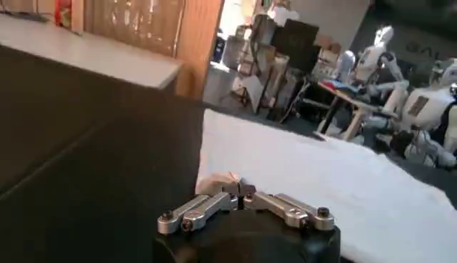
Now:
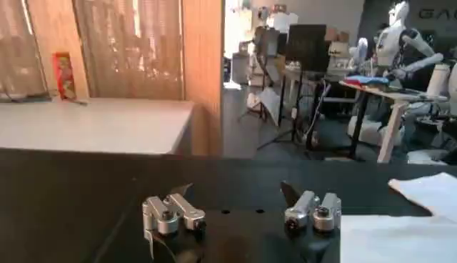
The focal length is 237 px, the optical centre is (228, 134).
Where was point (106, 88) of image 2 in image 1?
[101, 28]
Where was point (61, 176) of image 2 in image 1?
[62, 78]
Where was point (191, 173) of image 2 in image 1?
[172, 103]
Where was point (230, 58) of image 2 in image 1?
[226, 40]
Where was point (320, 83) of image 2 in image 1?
[301, 80]
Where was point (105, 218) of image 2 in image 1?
[100, 110]
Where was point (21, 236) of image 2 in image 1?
[34, 103]
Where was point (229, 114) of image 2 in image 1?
[212, 92]
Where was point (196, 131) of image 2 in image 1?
[179, 89]
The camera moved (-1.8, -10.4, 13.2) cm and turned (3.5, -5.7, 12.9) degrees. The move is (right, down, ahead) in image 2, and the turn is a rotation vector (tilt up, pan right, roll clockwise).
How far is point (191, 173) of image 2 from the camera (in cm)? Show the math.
In image 1: (172, 103)
Lens distortion: small
With the camera's turn undone = (172, 103) rotated by (-3.5, 5.7, -12.9) degrees = (193, 128)
Shift in y = 128 - 173 = -45 px
Pixels from centre = 128 - 134 = -6 px
Depth = (focal length × move down - pixels from centre × move ahead) / shift = (237 × (-10.4) - (-6) × 13.2) / (-45) = (-2464.8 - (-79.2)) / (-45) = -2385.6 / (-45) = 53.0 cm
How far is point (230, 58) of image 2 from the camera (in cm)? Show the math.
In image 1: (226, 40)
Lens distortion: small
With the camera's turn undone = (226, 40) rotated by (-3.5, 5.7, -12.9) degrees = (230, 56)
Shift in y = 56 - 58 = -2 px, too small to triangulate
Estimated depth ≈ 679.1 cm
